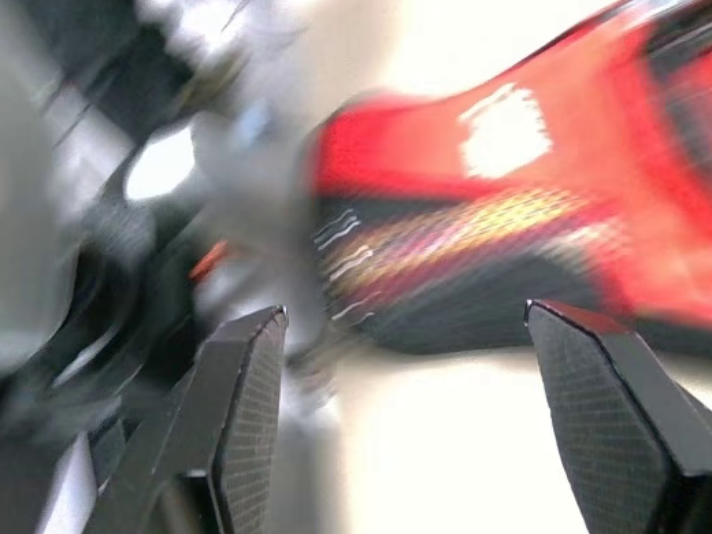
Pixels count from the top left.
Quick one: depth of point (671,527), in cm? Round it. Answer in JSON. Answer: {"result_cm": 6}
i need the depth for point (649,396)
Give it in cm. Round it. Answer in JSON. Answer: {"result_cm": 7}
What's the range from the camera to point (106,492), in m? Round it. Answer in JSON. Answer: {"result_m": 0.06}
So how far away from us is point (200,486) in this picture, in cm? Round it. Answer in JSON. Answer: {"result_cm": 6}
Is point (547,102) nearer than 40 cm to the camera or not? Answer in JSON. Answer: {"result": true}
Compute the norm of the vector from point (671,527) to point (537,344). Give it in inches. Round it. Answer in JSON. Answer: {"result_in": 2}
